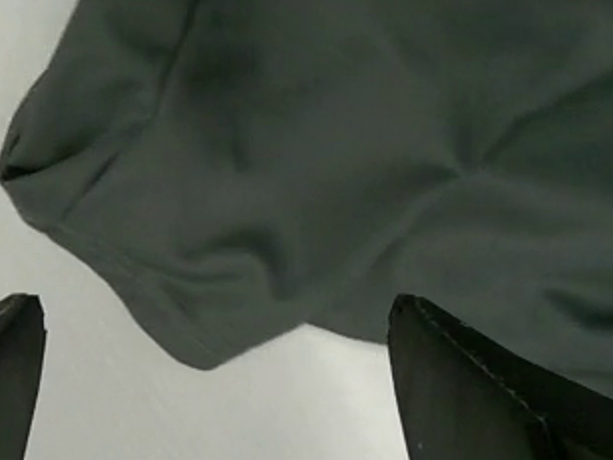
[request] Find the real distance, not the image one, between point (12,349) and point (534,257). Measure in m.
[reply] 0.189
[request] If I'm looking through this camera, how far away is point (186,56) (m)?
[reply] 0.246
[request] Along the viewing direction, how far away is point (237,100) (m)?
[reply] 0.251
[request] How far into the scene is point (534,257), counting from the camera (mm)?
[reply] 267
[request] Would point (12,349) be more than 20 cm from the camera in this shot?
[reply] no
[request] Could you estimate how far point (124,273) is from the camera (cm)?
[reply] 26.6
